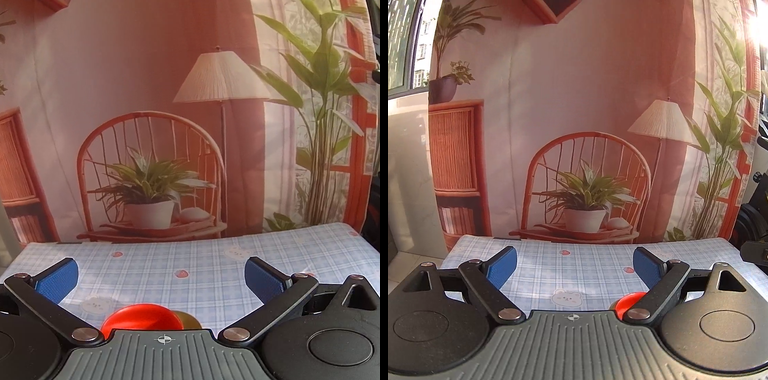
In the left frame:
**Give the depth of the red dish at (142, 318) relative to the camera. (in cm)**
35.1 cm

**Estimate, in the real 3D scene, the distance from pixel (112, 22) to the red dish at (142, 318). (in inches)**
25.3 in

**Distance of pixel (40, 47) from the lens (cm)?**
52.8 cm

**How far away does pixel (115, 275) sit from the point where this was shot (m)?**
0.542 m

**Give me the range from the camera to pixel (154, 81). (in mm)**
585 mm

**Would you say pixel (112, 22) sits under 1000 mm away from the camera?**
Yes

